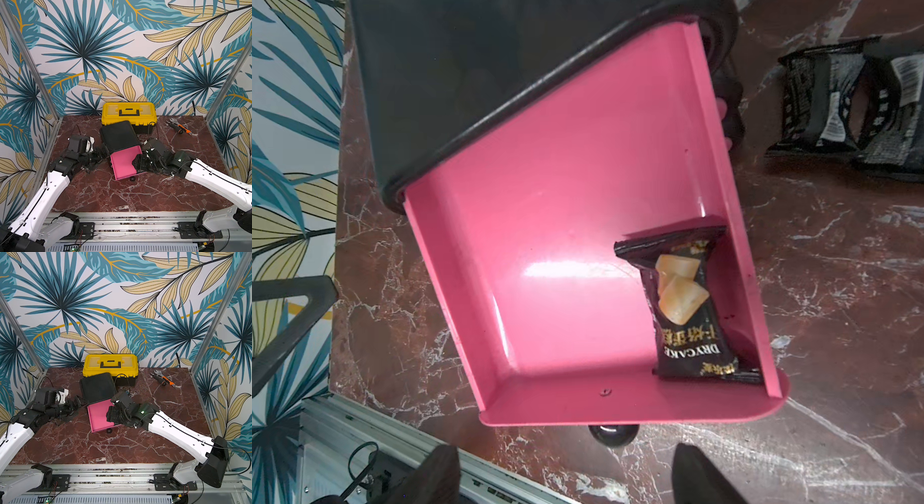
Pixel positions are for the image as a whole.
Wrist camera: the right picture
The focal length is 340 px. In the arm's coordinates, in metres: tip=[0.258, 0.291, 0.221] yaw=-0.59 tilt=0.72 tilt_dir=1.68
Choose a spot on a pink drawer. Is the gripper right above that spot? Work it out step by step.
Pink drawer: pixel (559, 233)
Going straight down, the gripper lands at: (656, 382)
Error right in the picture: about -0.054 m
Error up in the picture: about 0.077 m
Picture right, in the arm's axes = (cos(yaw), sin(yaw)) = (cos(-0.59), sin(-0.59)) = (0.831, -0.556)
Picture up, in the arm's axes = (-sin(yaw), cos(yaw)) = (0.556, 0.831)
Move = error right * picture right + error up * picture up = -0.054 * (0.831, -0.556) + 0.077 * (0.556, 0.831) = (-0.002, 0.094) m
New position = tip + move = (0.258, 0.291) + (-0.002, 0.094) = (0.256, 0.385) m
Length of the move = sqrt((-0.002)^2 + 0.094^2) = 0.094 m
Lined up (within 0.02 m)? 0.094 >= 0.02, so no
